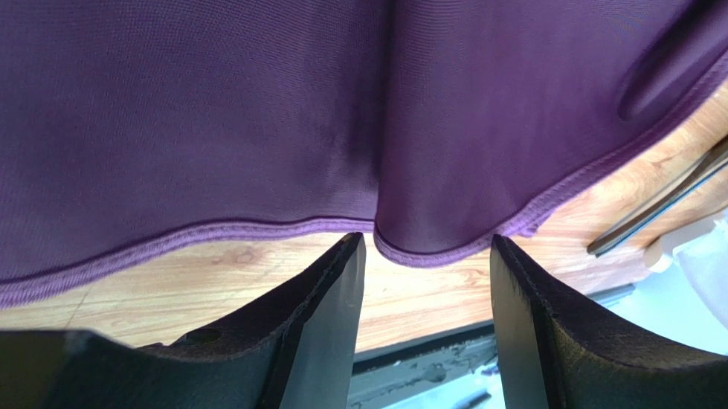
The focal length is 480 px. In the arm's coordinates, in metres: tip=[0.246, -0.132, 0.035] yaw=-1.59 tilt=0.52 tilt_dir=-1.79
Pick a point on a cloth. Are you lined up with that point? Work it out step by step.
Cloth: pixel (278, 73)
Spot straight below the gripper: (418, 229)
Gap right in the picture ≈ -0.023 m
Gap up in the picture ≈ 0.059 m
Picture right, in the arm's axes = (cos(yaw), sin(yaw)) = (cos(-1.59), sin(-1.59)) = (-0.019, -1.000)
Picture up, in the arm's axes = (-sin(yaw), cos(yaw)) = (1.000, -0.019)
Move = gap right · picture right + gap up · picture up = -0.023 · (-0.019, -1.000) + 0.059 · (1.000, -0.019) = (0.059, 0.022) m
New position = tip + move = (0.246, -0.132) + (0.059, 0.022) = (0.305, -0.110) m
Distance to move = √(0.059² + 0.022²) = 0.063 m
Lined up (within 0.02 m)? 0.063 ≥ 0.02, so no
